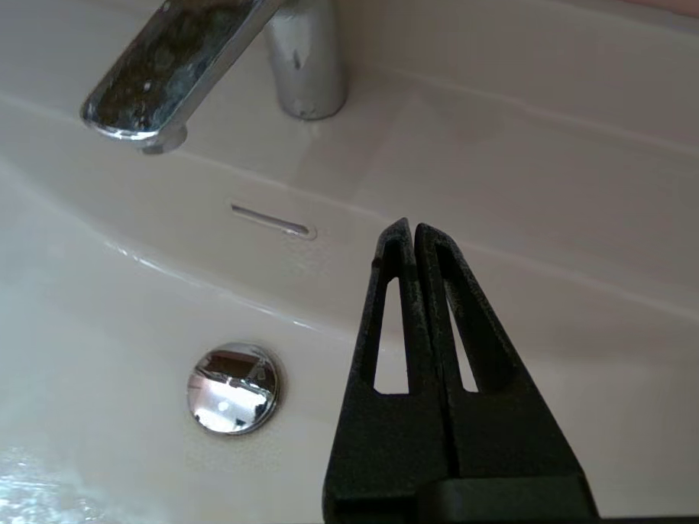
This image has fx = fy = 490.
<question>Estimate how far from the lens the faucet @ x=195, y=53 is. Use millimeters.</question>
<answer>216 mm</answer>
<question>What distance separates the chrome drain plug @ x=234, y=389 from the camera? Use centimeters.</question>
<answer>36.4 cm</answer>
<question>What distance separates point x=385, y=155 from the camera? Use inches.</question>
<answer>12.1 in</answer>
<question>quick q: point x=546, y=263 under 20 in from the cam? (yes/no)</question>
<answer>yes</answer>
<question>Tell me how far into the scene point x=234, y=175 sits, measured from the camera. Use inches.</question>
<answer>12.3 in</answer>
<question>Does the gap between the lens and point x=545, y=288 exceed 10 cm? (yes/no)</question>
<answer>yes</answer>
